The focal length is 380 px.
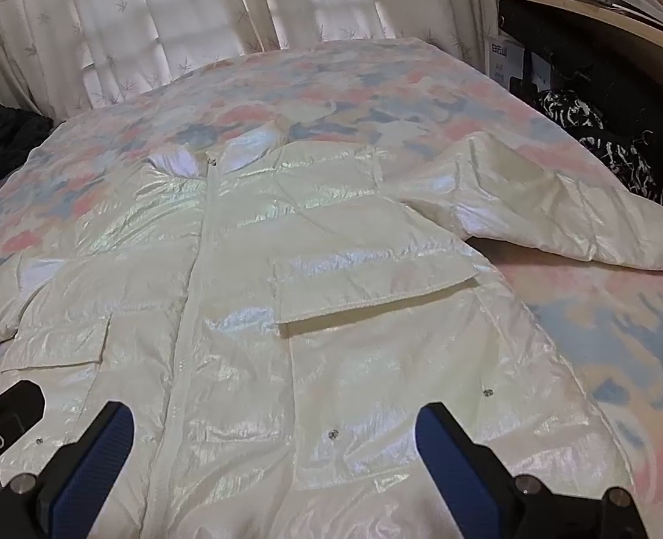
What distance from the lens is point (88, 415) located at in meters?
0.246

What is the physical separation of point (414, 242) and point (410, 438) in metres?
0.197

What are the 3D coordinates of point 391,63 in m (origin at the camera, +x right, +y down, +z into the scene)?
(0.181, -0.562, 0.907)

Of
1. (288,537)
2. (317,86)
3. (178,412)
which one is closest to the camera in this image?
(288,537)

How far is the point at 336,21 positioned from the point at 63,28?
1094 mm

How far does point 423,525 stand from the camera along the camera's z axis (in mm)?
159

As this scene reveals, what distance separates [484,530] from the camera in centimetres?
6.8

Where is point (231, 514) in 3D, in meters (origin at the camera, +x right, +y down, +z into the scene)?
(-0.054, 0.143, 0.178)

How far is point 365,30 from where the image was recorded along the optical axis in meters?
1.274

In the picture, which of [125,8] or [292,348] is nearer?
[292,348]

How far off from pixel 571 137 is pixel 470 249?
1.396ft

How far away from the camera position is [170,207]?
479mm

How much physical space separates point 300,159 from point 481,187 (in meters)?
0.257

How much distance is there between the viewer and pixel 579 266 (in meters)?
0.343

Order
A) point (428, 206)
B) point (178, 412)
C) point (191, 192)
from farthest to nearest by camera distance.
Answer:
point (191, 192), point (428, 206), point (178, 412)

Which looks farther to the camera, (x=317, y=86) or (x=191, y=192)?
(x=317, y=86)

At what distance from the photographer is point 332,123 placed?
673 millimetres

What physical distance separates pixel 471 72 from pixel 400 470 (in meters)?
0.931

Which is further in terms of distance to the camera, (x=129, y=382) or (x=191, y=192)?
(x=191, y=192)

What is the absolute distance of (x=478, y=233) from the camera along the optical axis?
0.347 m

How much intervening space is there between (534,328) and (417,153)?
38.1 centimetres

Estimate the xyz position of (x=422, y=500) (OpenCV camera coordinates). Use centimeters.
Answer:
(5.5, 12.3, 17.2)

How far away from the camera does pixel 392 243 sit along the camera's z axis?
1.182ft
